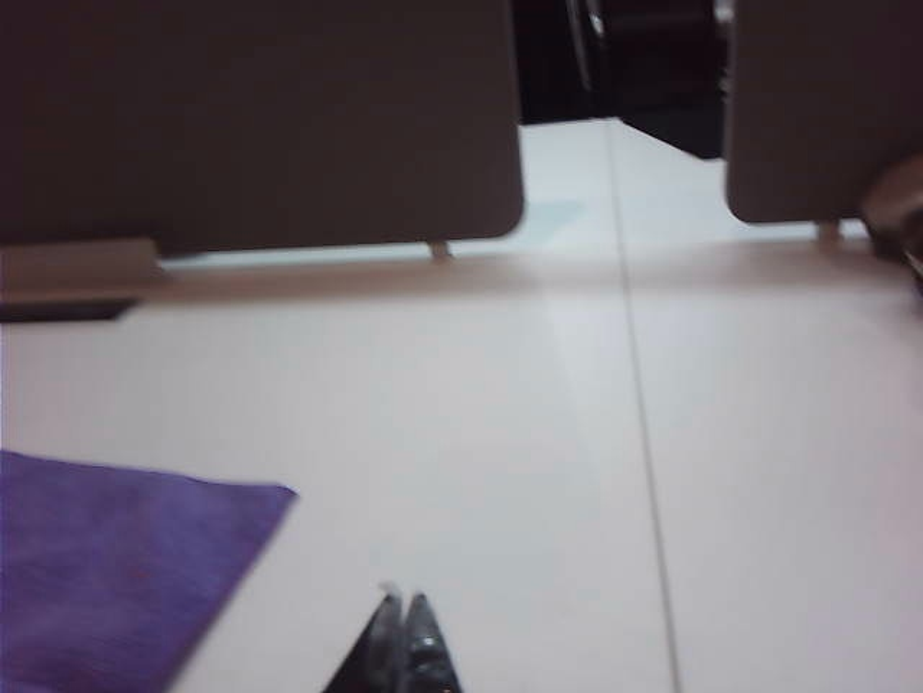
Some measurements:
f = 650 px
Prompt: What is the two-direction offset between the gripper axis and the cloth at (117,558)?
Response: 19.3 cm left, then 21.4 cm down.

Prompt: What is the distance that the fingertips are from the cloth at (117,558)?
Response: Approx. 34.4 cm.

